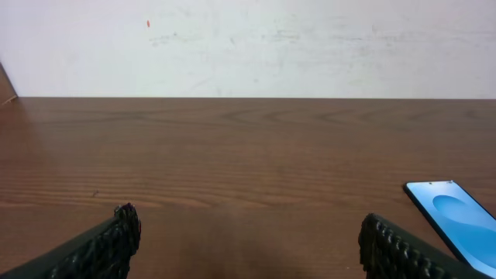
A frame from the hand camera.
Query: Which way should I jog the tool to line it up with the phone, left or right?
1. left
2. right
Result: 2
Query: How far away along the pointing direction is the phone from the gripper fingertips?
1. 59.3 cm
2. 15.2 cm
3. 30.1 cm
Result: 2
